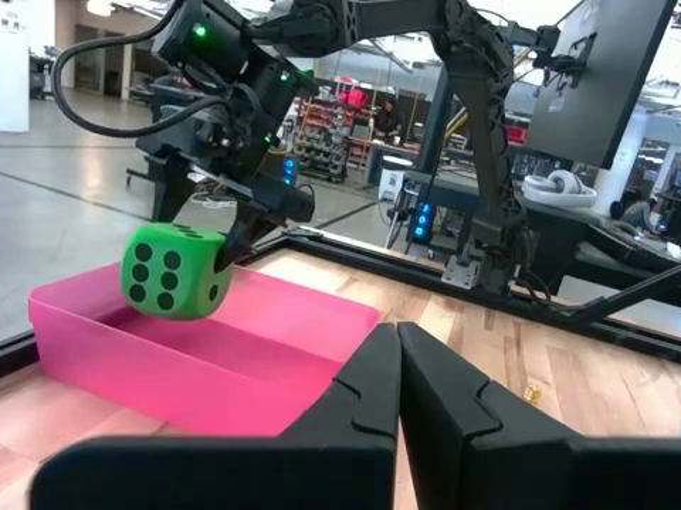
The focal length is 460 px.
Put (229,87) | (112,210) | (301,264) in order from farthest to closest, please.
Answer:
(112,210) → (301,264) → (229,87)

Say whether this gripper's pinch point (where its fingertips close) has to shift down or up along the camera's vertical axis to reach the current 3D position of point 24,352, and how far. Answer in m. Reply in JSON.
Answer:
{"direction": "down", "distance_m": 0.059}

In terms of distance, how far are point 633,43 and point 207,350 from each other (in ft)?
2.58

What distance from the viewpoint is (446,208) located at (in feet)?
3.80

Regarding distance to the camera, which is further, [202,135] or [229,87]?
[229,87]

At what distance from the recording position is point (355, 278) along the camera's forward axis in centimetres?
74.3

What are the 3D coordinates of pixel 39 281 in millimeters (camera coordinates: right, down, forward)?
(-1557, 136, 2408)

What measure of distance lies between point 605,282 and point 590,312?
352 mm

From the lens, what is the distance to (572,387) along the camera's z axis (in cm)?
52.4

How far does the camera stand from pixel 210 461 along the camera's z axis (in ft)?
0.12

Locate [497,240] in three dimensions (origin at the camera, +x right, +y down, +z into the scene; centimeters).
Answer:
(24.0, -2.3, 69.5)

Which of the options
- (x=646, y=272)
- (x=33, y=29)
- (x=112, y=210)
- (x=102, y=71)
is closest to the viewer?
(x=646, y=272)

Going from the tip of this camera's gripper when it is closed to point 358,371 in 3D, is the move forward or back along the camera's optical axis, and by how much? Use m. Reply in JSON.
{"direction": "back", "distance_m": 0.031}

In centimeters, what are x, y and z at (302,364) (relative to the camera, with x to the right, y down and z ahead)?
(-3.8, 11.1, 46.4)

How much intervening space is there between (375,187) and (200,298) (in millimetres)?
4490

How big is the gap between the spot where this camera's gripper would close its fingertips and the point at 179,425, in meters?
0.29

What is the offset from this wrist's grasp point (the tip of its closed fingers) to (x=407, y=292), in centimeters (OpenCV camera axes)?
(9.4, 4.0, 62.4)

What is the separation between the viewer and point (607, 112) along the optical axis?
74.1 cm

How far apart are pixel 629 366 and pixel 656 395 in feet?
0.24

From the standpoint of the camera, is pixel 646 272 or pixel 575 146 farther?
pixel 646 272

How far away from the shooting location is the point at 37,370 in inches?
14.85

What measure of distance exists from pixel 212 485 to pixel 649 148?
16.913ft

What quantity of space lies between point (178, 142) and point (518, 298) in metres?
0.59

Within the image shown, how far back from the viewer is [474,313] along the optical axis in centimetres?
69.7

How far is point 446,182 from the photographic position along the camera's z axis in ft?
3.70

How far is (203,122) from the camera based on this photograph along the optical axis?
391 millimetres

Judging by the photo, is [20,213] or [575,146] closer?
[575,146]
